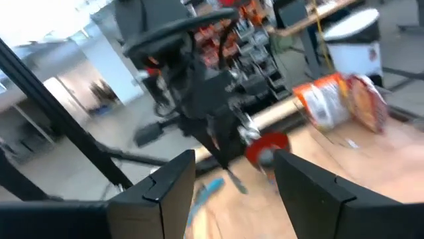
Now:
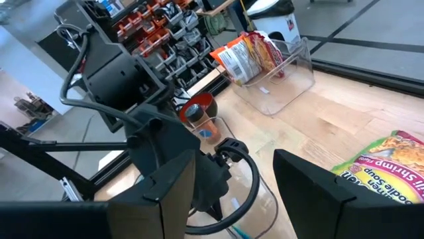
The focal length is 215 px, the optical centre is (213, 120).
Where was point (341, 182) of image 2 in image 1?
on the gripper
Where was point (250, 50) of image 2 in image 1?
[342, 95]
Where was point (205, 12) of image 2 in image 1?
[276, 31]
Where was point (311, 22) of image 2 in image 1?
[397, 53]
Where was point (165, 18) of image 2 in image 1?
[237, 34]
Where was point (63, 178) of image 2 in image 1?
[119, 186]
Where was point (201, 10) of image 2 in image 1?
[273, 30]
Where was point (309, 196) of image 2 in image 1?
on the gripper
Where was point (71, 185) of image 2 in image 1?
hidden
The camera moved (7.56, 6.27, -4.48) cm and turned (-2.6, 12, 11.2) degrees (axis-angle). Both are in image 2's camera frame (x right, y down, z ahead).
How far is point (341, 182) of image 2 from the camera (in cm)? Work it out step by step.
Match in image 1: it moves with the camera, so can't triangulate
Estimated depth ≈ 6.8 cm
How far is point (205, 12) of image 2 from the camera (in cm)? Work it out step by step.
Match in image 1: (276, 31)
Lens distortion: small
Without the rotation = (276, 31) rotated by (2.6, -12, -11.2) degrees = (211, 16)
Disparity in x = 211 − 205 = 6 px, too small to triangulate
Estimated depth ≈ 218.2 cm
